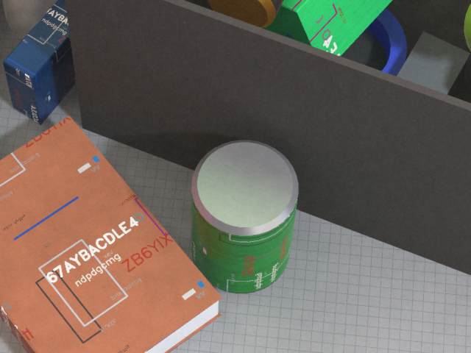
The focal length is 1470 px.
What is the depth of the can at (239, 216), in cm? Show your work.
True size ≈ 7.2 cm
Edges: (191, 216), (294, 216)
Size in the image = 294 − 191 = 103 px
Distance from the camera = focal length × true size ÷ size in the image = 1470 × 7.2 ÷ 103 = 102.8 cm
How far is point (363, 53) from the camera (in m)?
1.189
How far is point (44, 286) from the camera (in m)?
1.054
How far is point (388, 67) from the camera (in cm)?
115.5
